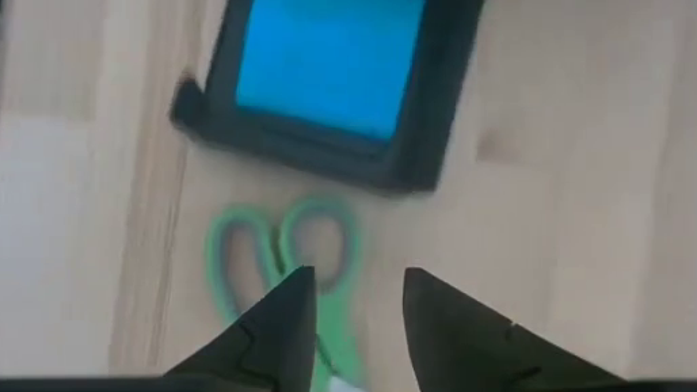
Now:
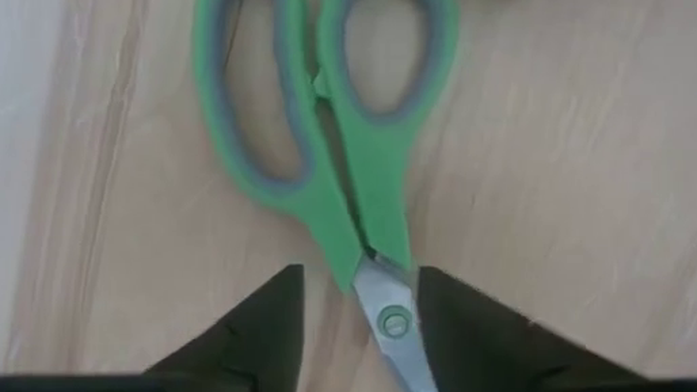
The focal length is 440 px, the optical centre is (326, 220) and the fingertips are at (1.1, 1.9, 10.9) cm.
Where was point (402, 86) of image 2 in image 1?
[336, 262]
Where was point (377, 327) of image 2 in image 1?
out of view
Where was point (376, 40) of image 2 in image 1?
[316, 239]
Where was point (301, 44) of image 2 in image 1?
[271, 251]
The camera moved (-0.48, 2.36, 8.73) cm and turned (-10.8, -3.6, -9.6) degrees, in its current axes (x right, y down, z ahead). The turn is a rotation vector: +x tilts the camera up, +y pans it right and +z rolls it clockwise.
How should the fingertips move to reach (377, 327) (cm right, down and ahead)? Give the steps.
Match in image 1: out of view, so can't triangulate
Depth ≈ 13.6 cm
Right of the camera = (x - centre x) · depth / focal length = (377 - 326) · 13.6 / 440 = 1.6 cm
Down from the camera = (y - centre y) · depth / focal length = (327 - 220) · 13.6 / 440 = 3.3 cm
From the fingertips = (right, down, depth) - fingertips = (1.6, 3.3, 13.6) - (1.1, 1.9, 10.9) = (0.5, 1.4, 2.7) cm
Between the fingers? no
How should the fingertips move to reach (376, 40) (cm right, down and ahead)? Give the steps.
Match in image 1: (316, 239)
Lens distortion: small
With the camera's turn undone = (316, 239) rotated by (10.8, 3.6, 9.6) degrees = (348, 156)
Shift in y = 156 - 40 = 116 px
Pixels from centre = 156 - 220 = -64 px
Depth = (focal length · move down - pixels from centre · move ahead) / shift = (440 · 2.36 - (-64) · 8.73) / 116 = (1038.4 - (-558.72)) / 116 = 1597.12 / 116 = 13.8 cm
Right of the camera = (x - centre x) · depth / focal length = (376 - 326) · 13.8 / 440 = 1.6 cm
Down from the camera = (y - centre y) · depth / focal length = (40 - 220) · 13.8 / 440 = -5.6 cm
From the fingertips = (right, down, depth) - fingertips = (1.6, -5.6, 13.8) - (1.1, 1.9, 10.9) = (0.5, -7.5, 2.9) cm
Between the fingers? no
